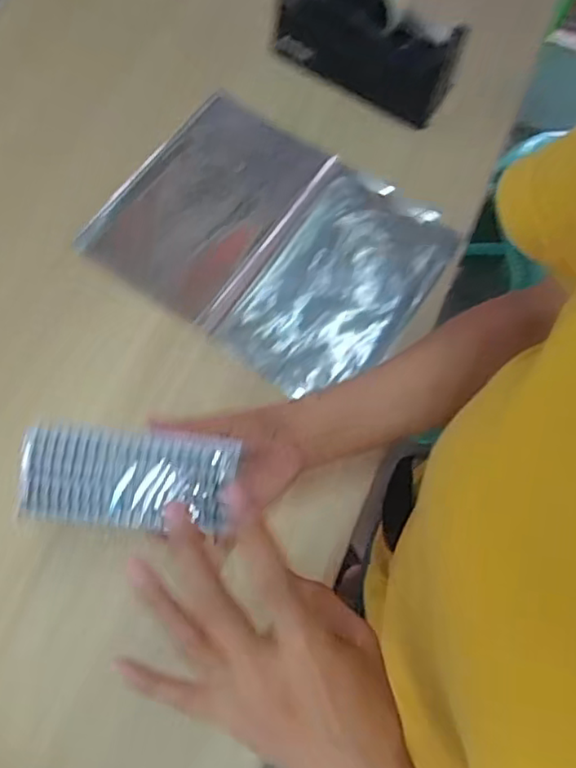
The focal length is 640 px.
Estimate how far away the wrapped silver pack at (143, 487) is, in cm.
39.0
